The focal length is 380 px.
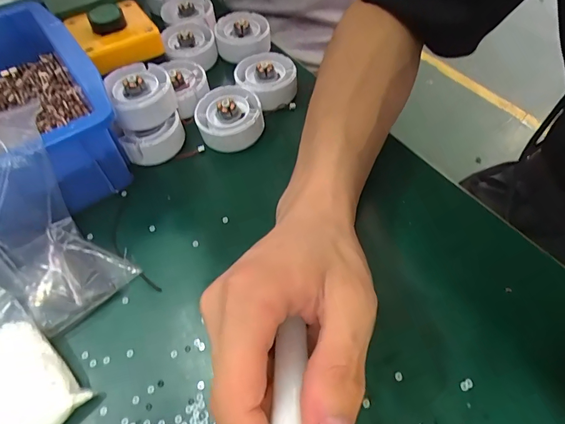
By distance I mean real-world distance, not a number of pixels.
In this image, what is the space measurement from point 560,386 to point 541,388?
0.035ft

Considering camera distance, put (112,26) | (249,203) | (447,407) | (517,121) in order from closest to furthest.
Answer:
(447,407), (249,203), (112,26), (517,121)

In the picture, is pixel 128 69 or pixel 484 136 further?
pixel 484 136

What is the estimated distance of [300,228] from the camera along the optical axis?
0.20 metres

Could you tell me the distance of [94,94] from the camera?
0.26 metres

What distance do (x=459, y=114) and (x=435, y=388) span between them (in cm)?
118.5

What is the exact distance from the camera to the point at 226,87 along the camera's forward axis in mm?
319

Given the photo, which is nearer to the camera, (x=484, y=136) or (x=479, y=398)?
(x=479, y=398)

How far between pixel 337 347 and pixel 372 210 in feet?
0.49

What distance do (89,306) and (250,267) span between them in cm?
13.3

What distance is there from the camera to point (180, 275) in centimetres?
25.6

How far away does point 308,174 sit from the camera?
242 millimetres

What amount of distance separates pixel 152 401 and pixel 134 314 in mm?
54

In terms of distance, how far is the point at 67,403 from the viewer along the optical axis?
203 millimetres

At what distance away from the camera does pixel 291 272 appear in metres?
0.16

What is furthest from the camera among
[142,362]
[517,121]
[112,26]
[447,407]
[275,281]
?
[517,121]

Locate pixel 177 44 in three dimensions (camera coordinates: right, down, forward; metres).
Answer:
(-0.103, -0.164, 0.376)

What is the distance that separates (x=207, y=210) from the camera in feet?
0.93

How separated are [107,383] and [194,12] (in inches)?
13.98

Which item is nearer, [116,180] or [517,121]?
[116,180]

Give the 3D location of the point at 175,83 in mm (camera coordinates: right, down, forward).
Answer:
(-93, -111, 332)

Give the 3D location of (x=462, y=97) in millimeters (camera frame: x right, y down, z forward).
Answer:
(563, -359, 1201)

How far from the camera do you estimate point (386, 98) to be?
11.05 inches
